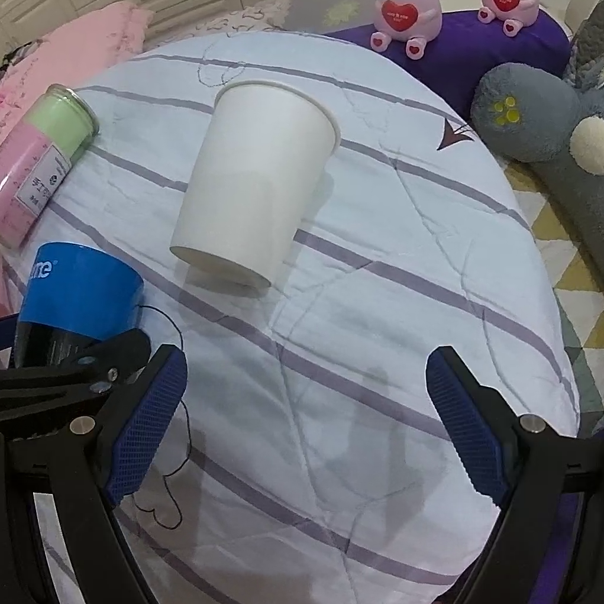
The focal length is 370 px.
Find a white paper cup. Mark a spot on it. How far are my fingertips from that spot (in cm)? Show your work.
Where the fingertips would meet: at (307, 356), depth ≈ 12.9 cm
White paper cup: at (270, 142), depth ≈ 15.7 cm
Forward = object depth − fingertip depth = 15.7 − 12.9 = 2.8 cm
Right of the fingertips ≈ -1.6 cm
Down from the fingertips ≈ -8.7 cm
Distance = √(forward² + right² + down²) = √(2.8² + (-1.6)² + (-8.7)²) = 9.3 cm
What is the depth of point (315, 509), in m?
0.13
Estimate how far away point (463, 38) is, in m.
0.49
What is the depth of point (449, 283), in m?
0.17
